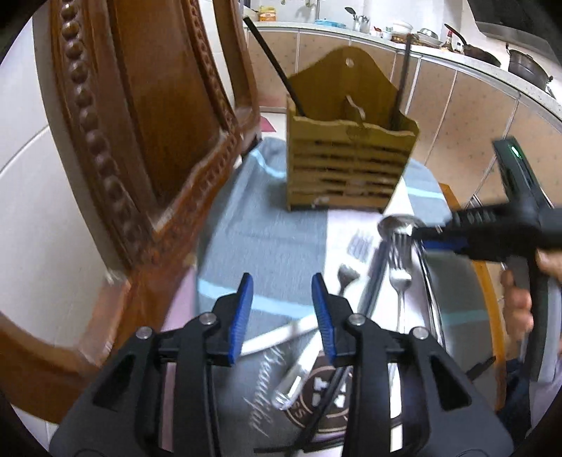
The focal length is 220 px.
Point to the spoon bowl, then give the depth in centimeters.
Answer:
(398, 223), 24.6 centimeters

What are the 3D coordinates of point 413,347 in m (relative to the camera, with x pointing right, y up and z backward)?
(0.047, -0.044, -0.056)

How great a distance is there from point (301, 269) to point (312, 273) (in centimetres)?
1.3

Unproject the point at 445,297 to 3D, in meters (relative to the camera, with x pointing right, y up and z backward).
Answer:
(0.191, -0.087, -0.184)

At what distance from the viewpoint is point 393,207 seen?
28.4 centimetres

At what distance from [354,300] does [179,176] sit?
19.0cm

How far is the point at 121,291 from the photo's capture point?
96 millimetres

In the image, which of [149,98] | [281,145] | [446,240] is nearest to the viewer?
[149,98]

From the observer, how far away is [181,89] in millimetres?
137

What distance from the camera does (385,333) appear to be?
0.217 feet

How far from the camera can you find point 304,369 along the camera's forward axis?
0.152m

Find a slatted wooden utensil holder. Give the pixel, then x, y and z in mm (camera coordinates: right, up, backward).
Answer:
(351,155), at (75, 72, -214)

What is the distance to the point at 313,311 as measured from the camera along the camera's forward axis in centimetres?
19.1

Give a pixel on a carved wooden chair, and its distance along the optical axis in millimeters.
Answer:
(141, 141), 107 millimeters

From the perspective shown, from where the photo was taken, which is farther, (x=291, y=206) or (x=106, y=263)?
(x=291, y=206)

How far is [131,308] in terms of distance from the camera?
0.316 ft

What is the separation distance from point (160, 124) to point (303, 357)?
216mm

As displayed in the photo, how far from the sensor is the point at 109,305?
8.9cm

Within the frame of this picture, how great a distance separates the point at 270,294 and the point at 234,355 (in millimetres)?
140

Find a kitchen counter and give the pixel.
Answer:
[436,52]

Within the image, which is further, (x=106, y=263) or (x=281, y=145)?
(x=281, y=145)
